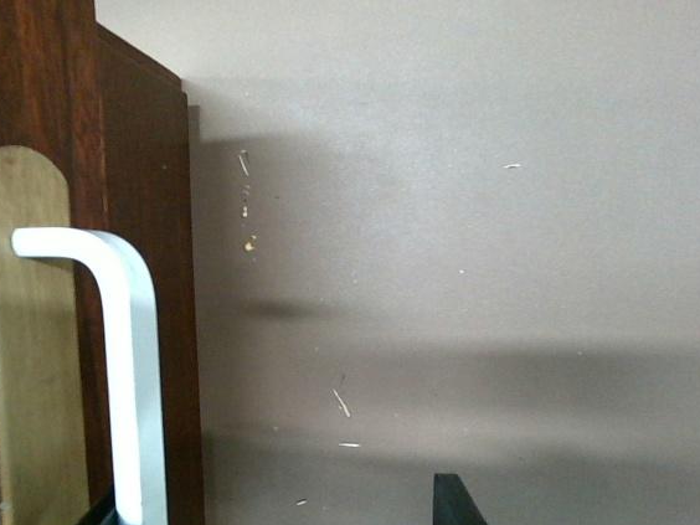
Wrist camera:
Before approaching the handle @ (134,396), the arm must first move 0.037 m to the left and 0.042 m up.
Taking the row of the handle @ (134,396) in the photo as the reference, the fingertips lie below it.
